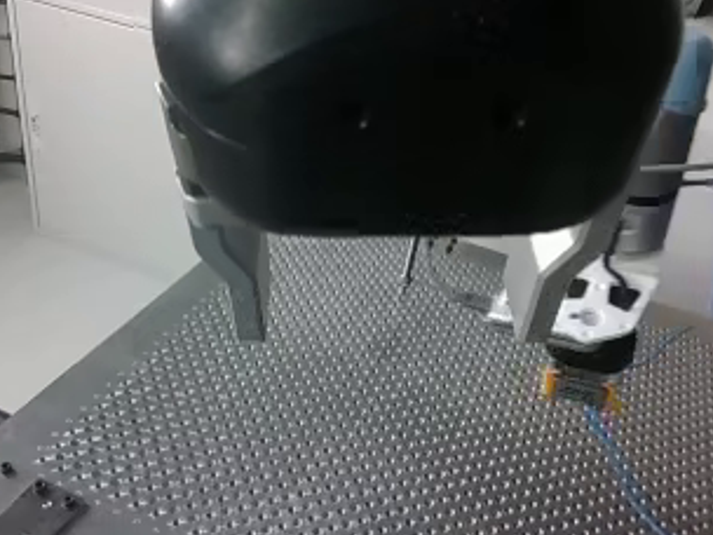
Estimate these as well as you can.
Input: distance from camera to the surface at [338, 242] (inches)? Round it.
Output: Approx. 41 inches.
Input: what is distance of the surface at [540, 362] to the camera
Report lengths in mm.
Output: Approx. 879 millimeters.
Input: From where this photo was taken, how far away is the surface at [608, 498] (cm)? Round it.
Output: Approx. 71 centimeters.
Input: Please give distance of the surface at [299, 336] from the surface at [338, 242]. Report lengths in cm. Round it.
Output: Approx. 24 centimeters.
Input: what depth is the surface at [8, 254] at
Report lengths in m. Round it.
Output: Approx. 2.07 meters.
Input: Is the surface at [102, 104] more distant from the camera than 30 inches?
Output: Yes.
